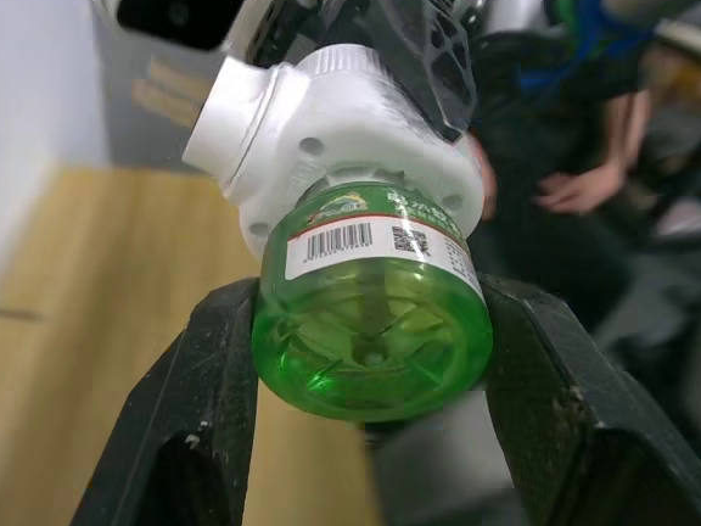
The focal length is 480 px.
Input: Hey, how wide's the green liquid bottle at 373,326?
(A) 13.3 centimetres
(B) 7.2 centimetres
(C) 3.9 centimetres
Output: C
Input: Let me know the depth of the green liquid bottle at 373,326.
(A) 8.1 centimetres
(B) 3.8 centimetres
(C) 1.8 centimetres
(D) 17.2 centimetres
Output: A
